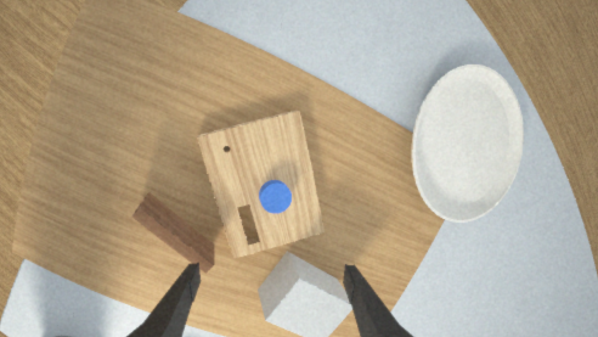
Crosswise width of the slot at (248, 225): 1.2 cm
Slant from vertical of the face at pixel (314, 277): 0 degrees
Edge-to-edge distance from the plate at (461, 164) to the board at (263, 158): 10.4 cm
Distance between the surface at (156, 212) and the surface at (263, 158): 10.4 cm
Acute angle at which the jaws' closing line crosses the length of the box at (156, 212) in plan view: 43 degrees
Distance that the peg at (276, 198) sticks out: 1.3 cm
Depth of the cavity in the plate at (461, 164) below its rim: 1.3 cm
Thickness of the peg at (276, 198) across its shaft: 2.8 cm
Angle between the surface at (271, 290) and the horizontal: 90 degrees
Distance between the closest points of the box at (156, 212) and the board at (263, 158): 1.5 cm
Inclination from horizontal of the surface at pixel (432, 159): 0 degrees
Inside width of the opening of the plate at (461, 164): 17.7 cm
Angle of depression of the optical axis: 71 degrees
